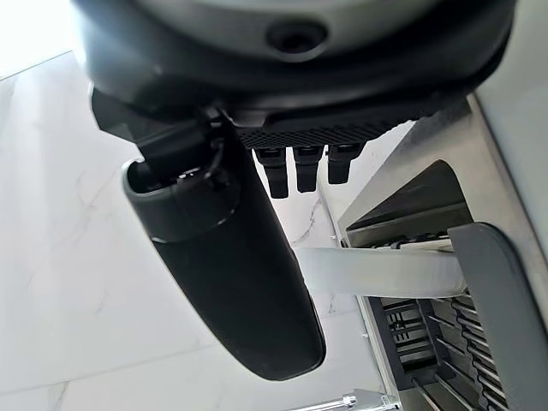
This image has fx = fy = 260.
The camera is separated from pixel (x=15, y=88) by 72 centimetres.
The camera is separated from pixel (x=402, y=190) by 16 centimetres.
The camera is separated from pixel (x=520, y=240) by 10 centimetres.
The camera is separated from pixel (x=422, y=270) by 15 centimetres.
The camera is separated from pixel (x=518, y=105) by 8 centimetres.
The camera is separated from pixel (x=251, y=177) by 7 centimetres.
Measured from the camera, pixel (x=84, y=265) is 60 centimetres away.
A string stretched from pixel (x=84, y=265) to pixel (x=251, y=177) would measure 70 centimetres.
